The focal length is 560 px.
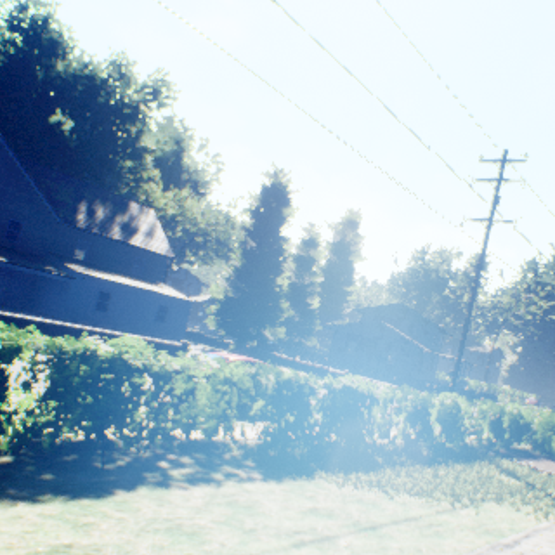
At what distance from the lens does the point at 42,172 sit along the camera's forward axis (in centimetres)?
4941

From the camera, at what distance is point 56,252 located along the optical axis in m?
46.2

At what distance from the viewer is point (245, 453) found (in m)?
11.5

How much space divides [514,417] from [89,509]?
19372 millimetres

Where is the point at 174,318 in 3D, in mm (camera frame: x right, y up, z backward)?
(-8092, -3607, -47930)

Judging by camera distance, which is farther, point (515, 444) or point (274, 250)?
point (274, 250)

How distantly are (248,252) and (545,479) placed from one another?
33616 mm

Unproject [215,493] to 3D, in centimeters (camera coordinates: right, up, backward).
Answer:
(-89, -333, -854)

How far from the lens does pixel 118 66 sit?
6668 cm

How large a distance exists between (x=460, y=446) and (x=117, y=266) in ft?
121

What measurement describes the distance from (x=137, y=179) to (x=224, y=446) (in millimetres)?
51925

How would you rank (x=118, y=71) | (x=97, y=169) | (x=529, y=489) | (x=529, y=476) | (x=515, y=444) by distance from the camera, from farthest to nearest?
(x=118, y=71) > (x=97, y=169) > (x=515, y=444) > (x=529, y=476) > (x=529, y=489)

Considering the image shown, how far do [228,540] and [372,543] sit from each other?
84.2 inches

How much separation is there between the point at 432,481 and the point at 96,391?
7.48 metres

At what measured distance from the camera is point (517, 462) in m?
18.0

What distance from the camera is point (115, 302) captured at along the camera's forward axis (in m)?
44.3

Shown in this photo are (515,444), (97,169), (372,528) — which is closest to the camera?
(372,528)

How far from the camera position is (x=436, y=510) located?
9.89m

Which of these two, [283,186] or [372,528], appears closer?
[372,528]

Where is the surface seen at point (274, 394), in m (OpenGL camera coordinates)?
(0.02, -2.76, -12.89)

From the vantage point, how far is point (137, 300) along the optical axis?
45.5 meters

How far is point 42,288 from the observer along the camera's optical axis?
44.7 metres
